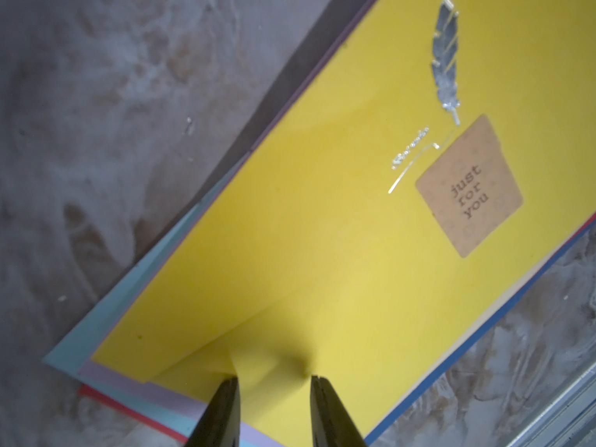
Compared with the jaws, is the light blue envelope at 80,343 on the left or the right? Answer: left
